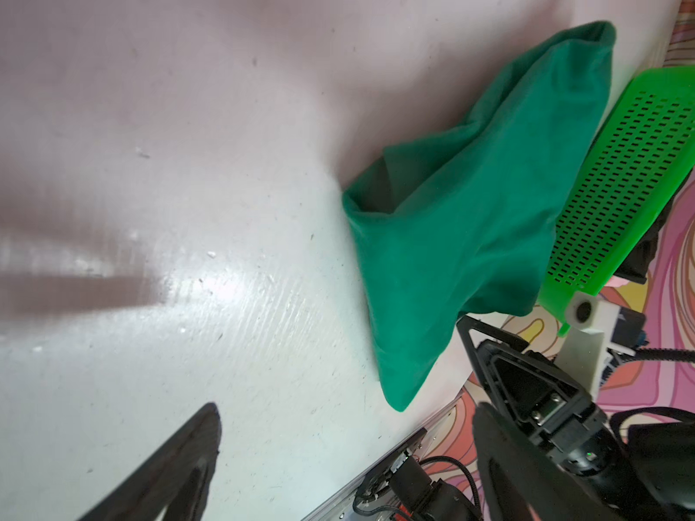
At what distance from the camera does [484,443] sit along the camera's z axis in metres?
0.09

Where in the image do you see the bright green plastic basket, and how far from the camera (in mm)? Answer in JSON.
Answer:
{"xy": [631, 149], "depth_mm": 361}

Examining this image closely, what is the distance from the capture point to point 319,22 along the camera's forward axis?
8.9 cm

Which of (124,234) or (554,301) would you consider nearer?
(124,234)

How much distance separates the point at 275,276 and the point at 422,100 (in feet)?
0.34

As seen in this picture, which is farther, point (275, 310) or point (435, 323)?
point (435, 323)

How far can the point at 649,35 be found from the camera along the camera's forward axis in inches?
13.39

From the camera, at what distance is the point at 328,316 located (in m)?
0.17

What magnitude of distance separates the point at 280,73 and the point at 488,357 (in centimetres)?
25.9

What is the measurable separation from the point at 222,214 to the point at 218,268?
0.070ft

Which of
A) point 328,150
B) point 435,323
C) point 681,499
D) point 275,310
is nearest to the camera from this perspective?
point 328,150

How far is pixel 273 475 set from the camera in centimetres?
23.7

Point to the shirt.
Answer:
[468, 226]

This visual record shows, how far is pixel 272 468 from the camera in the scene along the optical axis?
9.02 inches

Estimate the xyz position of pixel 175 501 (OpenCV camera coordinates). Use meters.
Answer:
(-0.047, 0.062, 0.081)

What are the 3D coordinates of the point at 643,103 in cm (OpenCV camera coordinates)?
(36.4, -18.1, 35.8)

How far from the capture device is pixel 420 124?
14.2 centimetres

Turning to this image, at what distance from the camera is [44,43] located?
0.06 metres

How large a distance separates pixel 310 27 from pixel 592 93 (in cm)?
17.1
